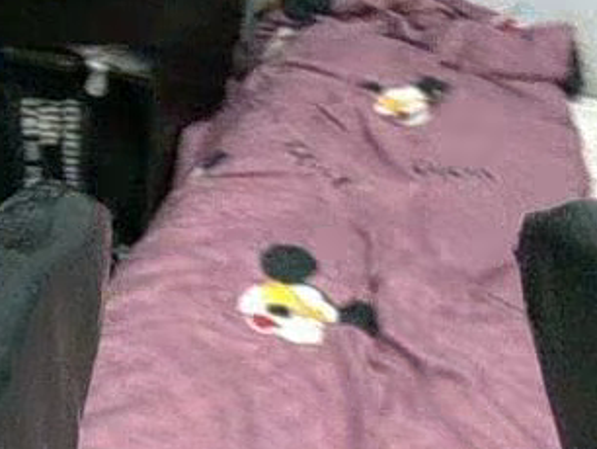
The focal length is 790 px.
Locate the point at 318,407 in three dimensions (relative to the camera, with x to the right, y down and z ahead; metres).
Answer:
(0.015, 0.139, 0.617)

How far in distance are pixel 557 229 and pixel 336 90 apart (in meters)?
0.98

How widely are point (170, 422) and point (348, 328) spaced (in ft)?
0.61

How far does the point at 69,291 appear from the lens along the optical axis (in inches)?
3.12

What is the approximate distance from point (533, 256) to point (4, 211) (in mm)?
65

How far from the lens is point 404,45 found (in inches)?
47.96

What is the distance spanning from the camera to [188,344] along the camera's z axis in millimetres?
655

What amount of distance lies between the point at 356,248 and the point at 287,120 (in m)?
0.26

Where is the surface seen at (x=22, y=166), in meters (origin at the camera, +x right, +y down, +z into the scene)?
(-0.425, -0.088, 1.204)

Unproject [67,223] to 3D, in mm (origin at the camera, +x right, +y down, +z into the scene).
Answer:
(-25, 0, 84)

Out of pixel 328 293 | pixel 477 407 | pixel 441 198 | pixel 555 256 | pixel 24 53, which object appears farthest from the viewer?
pixel 24 53

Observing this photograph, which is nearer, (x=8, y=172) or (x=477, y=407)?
(x=477, y=407)

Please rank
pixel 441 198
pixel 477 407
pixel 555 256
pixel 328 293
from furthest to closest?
pixel 441 198, pixel 328 293, pixel 477 407, pixel 555 256

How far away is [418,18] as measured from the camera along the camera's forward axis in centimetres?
125.5

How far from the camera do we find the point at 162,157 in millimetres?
1225

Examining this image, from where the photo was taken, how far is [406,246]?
797mm

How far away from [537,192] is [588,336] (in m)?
0.88

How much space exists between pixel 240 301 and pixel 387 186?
262 millimetres

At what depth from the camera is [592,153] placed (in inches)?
44.74

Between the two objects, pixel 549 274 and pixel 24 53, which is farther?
pixel 24 53

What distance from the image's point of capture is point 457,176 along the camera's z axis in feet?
3.06

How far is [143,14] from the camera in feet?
3.50

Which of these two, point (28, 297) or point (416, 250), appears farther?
point (416, 250)
